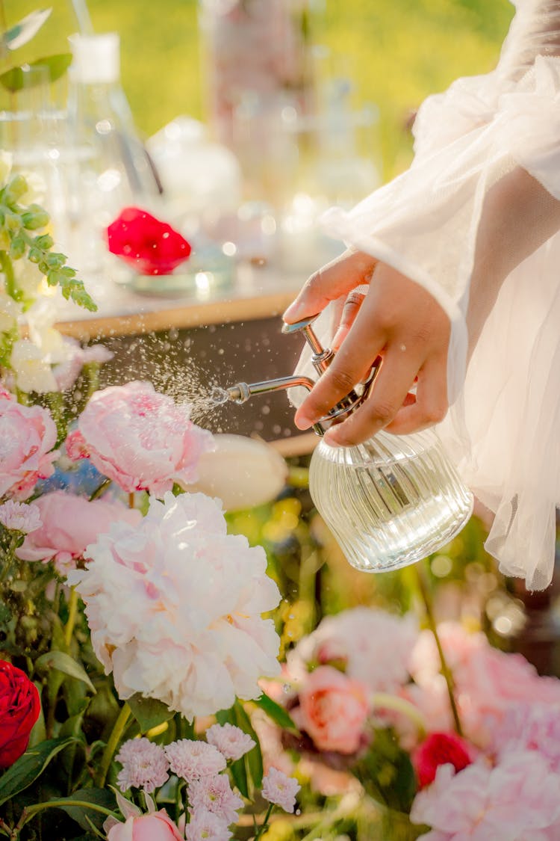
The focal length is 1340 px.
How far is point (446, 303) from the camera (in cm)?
65.0
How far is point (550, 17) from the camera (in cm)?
77.4
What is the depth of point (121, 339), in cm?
78.5
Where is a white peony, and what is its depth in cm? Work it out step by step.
Location: (181, 608)
Edges: (139, 527), (231, 704)
Size in pixels = sqrt((231 - 139)^2 + (704 - 527)^2) = 199 px
Actual size ≈ 9.5 cm
Distance = focal length * actual size / size in pixels = 1340 * 9.5 / 199 = 64.0 cm
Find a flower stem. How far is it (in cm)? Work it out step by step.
Location: (438, 644)
Edges: (417, 564), (462, 735)
Size in pixels = sqrt((462 - 417)^2 + (735 - 564)^2) = 177 px
Actual size ≈ 11.7 cm
Distance = focal length * actual size / size in pixels = 1340 * 11.7 / 177 = 88.6 cm
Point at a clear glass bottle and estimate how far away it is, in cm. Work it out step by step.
Location: (375, 478)
Edges: (284, 327), (435, 551)
Size in pixels = sqrt((435 - 284)^2 + (551 - 327)^2) = 270 px
Actual size ≈ 14.9 cm
Distance = focal length * actual size / size in pixels = 1340 * 14.9 / 270 = 73.9 cm
